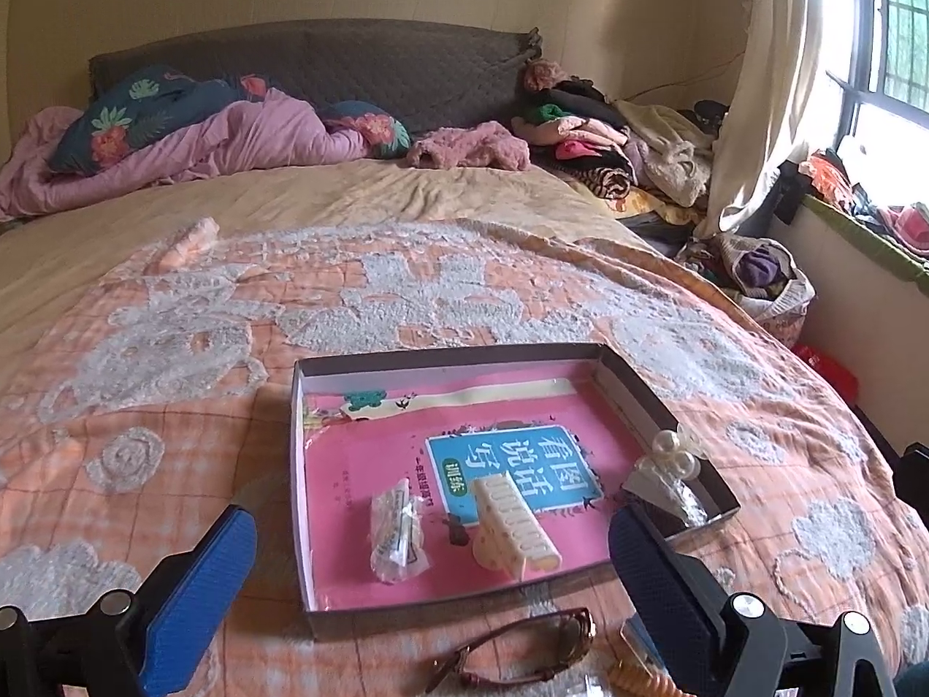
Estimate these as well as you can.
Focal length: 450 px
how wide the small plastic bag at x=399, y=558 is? ~3.1 centimeters
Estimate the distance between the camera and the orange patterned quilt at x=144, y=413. ~32.4 centimeters
